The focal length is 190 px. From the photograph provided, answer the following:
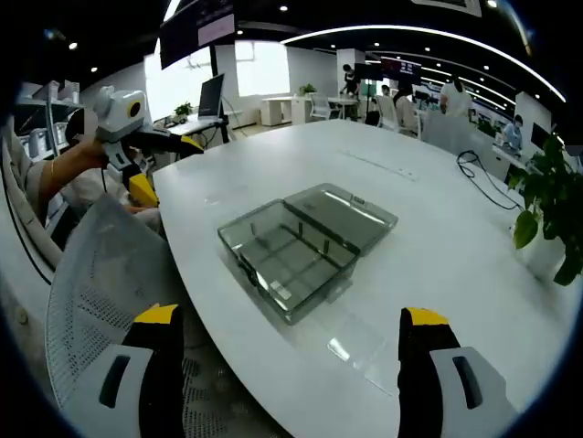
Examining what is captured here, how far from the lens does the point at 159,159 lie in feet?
7.600

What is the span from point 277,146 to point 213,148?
303 mm

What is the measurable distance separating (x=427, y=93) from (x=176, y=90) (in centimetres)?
676.1

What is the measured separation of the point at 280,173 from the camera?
0.502 m

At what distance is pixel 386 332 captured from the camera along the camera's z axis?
175mm

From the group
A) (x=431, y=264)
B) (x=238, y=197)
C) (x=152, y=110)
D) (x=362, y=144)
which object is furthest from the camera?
(x=152, y=110)

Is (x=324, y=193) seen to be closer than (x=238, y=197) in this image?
Yes

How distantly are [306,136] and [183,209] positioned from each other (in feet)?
2.005

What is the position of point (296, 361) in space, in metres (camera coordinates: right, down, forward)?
(0.005, 0.148, 0.162)

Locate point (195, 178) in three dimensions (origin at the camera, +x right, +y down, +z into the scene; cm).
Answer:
(-29.3, -12.4, 53.0)

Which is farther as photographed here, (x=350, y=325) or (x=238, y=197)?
(x=238, y=197)

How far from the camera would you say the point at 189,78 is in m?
3.118

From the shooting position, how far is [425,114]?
1.273 meters

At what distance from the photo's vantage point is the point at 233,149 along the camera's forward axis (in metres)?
0.722

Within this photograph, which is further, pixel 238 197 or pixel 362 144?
pixel 362 144

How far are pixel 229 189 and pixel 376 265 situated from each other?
0.363 meters

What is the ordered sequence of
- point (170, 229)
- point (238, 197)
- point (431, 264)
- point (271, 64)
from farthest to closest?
point (271, 64)
point (238, 197)
point (170, 229)
point (431, 264)

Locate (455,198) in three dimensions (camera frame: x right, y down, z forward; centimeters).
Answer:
(44.4, -5.8, 38.3)

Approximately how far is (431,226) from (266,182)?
387 millimetres

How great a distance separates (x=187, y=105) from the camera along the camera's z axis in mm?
2488

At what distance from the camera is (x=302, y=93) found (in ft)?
11.918

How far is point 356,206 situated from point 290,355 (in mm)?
256

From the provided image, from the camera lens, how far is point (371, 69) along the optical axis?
2.598 meters
